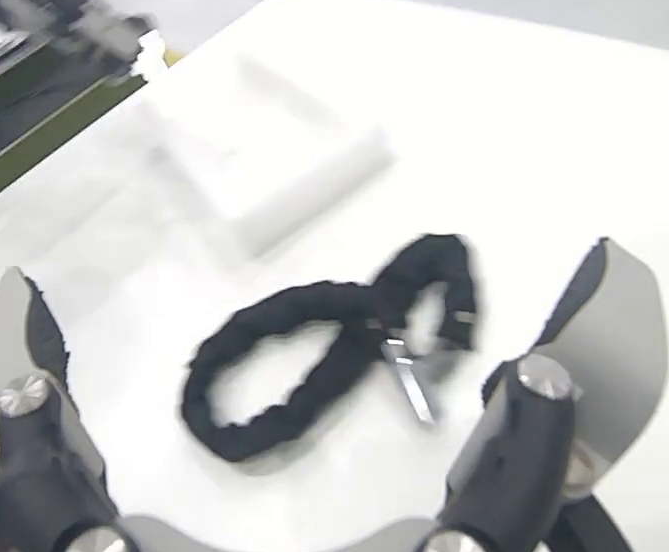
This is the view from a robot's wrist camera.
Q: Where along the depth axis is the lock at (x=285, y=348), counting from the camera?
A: 34.0 centimetres
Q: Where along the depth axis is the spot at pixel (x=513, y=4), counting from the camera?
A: 199.8 centimetres
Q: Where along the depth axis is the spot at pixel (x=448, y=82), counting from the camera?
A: 46.7 centimetres
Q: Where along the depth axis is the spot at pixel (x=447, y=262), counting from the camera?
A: 32.6 centimetres
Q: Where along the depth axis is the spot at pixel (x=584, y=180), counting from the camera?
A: 36.4 centimetres
